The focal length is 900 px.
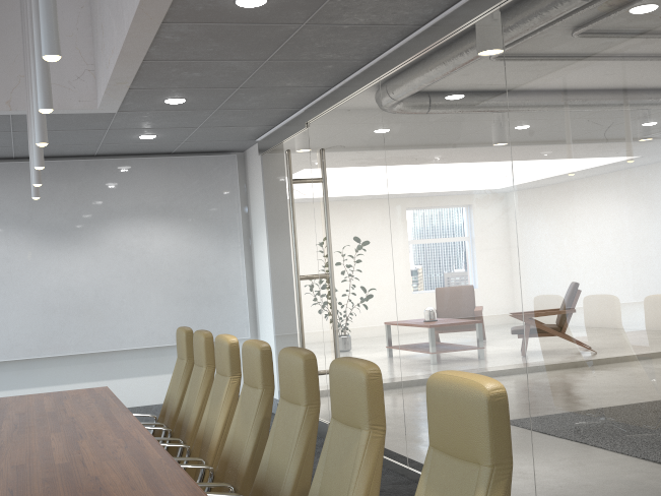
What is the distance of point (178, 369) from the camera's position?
24.2 ft

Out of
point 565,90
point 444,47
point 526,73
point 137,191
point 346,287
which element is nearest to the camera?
point 565,90

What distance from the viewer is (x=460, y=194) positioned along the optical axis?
637cm

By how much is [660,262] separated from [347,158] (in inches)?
171

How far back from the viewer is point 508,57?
18.6ft

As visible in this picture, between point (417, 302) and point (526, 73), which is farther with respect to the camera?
point (417, 302)

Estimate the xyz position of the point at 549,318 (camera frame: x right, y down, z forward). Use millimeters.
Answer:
(1301, 420, 5384)

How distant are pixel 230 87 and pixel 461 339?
330 cm

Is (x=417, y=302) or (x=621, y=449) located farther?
(x=417, y=302)

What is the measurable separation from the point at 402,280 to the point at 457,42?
6.68 ft

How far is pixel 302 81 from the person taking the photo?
8.21m

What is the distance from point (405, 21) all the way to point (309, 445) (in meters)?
3.54

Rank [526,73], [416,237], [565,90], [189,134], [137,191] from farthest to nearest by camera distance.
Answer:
[137,191] > [189,134] > [416,237] > [526,73] > [565,90]

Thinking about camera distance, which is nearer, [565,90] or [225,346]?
[565,90]

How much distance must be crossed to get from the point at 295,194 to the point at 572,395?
5.36 meters

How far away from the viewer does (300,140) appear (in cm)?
979

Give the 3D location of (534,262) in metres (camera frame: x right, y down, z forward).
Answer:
(1.24, 0.09, 5.51)

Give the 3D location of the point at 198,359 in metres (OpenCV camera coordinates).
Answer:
(-0.97, 0.82, 6.56)

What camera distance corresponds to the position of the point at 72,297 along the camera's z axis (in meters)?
11.3

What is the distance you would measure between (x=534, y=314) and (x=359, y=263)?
2.94m

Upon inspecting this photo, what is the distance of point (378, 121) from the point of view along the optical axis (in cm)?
770

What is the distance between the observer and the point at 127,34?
618cm

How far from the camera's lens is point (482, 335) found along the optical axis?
243 inches
